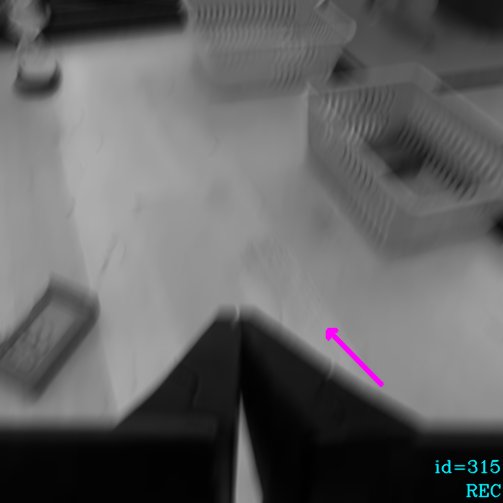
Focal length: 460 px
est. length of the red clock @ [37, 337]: 2.5 inches
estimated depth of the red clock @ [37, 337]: 10.2 inches
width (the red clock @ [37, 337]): 1.4 inches
